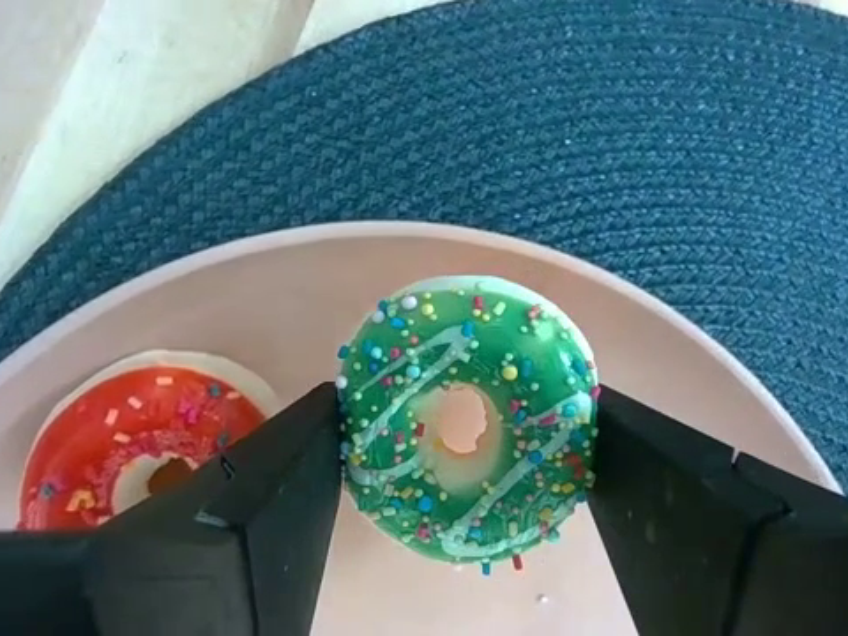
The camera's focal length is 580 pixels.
Q: Width across the green donut located at (467,333), please. Tell me briefly.
A: My estimate is 40mm.
Q: For the log: distance between the green donut located at (467,333) and the red donut located at (174,403)? Tell me briefly.
A: About 54mm apart.
Q: How far into the scene is the red donut located at (174,403), counting from the camera? Tell me briefly.
A: Maybe 102mm.
